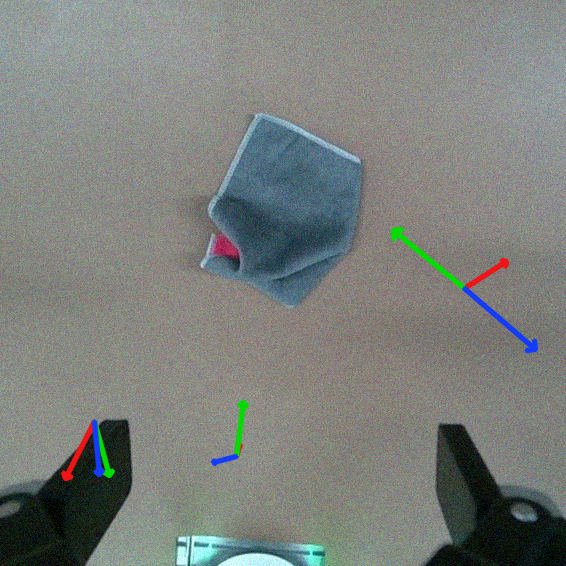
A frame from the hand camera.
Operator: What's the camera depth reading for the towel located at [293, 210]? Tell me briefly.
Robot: Roughly 0.572 meters from the viewpoint.
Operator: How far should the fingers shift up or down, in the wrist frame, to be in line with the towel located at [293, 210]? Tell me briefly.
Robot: 0.049 meters up in the tool frame.
